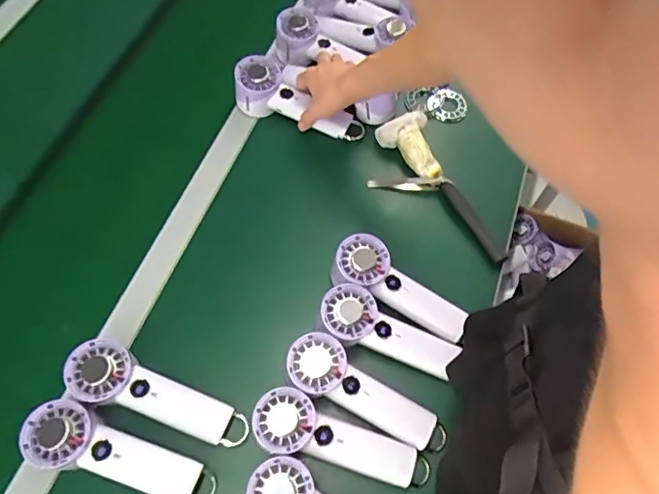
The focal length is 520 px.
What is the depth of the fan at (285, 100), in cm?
79.0
